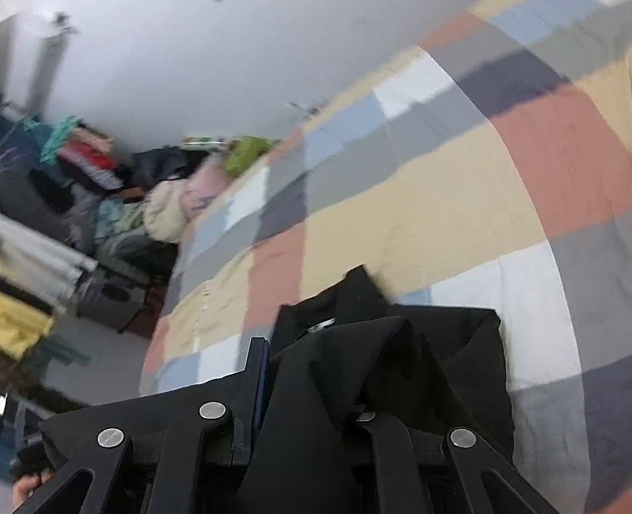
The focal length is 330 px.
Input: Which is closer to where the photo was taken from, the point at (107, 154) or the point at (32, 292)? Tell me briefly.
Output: the point at (32, 292)
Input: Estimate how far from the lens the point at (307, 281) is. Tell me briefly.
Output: I'd say 0.62 metres.
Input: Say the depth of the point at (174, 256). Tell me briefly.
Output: Roughly 2.06 metres.
